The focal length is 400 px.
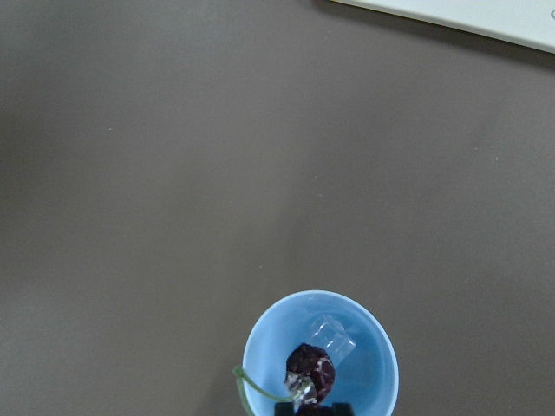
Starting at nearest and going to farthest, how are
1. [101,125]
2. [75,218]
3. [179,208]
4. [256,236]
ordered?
1. [256,236]
2. [179,208]
3. [75,218]
4. [101,125]

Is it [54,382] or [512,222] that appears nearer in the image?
[512,222]

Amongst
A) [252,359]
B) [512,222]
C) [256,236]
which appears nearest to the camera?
[252,359]

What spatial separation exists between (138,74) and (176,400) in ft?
0.984

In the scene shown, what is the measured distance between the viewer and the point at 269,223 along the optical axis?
12.40 inches

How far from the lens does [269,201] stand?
0.321 meters

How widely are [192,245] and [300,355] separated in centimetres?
14.0

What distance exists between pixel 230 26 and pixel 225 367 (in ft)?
1.009

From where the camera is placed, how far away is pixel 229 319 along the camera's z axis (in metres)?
0.299

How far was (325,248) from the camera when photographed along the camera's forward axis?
0.977ft

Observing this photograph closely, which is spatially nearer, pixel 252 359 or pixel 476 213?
pixel 252 359

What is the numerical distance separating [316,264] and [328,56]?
0.182 metres

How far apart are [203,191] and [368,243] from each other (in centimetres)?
14.3

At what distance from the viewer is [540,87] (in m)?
0.294

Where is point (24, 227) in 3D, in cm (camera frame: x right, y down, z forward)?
(-23.8, 2.0, 37.6)

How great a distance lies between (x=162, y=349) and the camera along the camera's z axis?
305mm

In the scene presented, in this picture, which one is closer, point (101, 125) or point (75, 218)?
point (75, 218)

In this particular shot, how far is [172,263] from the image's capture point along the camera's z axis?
1.067 feet

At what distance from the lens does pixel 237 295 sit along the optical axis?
0.303 metres

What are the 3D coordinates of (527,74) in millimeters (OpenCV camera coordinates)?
(187, -99, 299)

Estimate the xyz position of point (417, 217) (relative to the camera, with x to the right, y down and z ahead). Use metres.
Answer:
(0.100, 0.007, 0.288)

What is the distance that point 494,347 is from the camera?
9.90 inches

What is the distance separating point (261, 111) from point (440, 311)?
213mm
